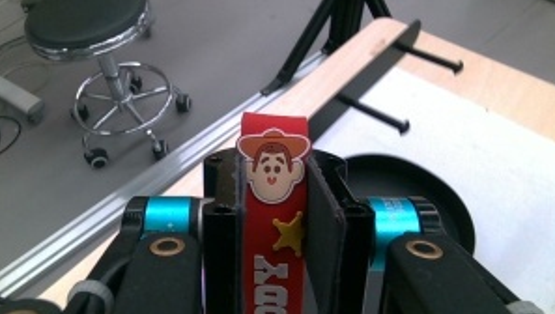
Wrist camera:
Input: Compute the depth of the point at (x=6, y=129) in camera coordinates. Roughly is fine.
Output: 1325 mm
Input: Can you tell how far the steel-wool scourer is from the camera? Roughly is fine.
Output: Not found
Input: At which pixel can you see the red strap, and how far away, in millimeters?
Output: (x=266, y=256), 94 mm
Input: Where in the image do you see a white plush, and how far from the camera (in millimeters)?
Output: White plush not visible
Input: Depth reading at the point at (x=511, y=133)? Roughly is fine.
Output: 490 mm
